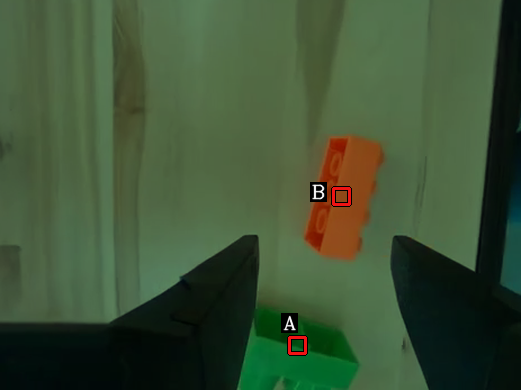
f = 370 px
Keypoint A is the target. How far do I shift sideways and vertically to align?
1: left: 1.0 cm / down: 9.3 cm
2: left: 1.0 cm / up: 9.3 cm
1: left: 1.0 cm / down: 9.3 cm
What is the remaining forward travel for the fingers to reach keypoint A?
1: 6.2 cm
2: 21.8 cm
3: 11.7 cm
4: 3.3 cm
1: 6.2 cm
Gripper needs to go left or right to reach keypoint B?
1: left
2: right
2: right
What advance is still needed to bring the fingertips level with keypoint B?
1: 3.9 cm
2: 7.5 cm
2: 7.5 cm
